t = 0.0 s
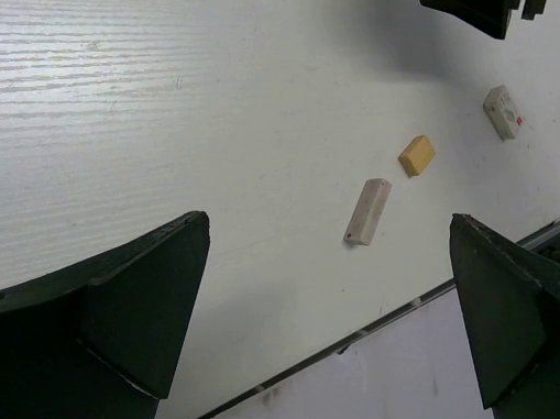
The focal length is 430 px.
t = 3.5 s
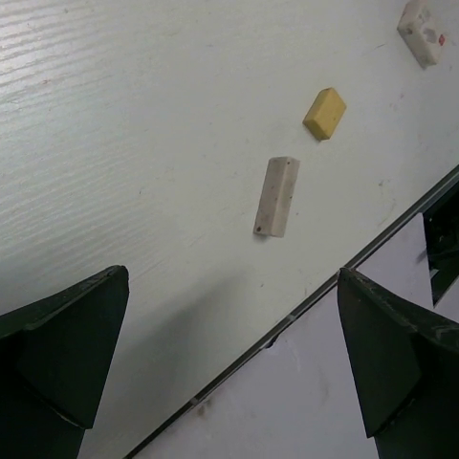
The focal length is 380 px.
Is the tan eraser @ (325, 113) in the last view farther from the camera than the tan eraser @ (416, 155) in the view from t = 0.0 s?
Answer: No
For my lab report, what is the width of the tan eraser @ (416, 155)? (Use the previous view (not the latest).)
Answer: 25 millimeters
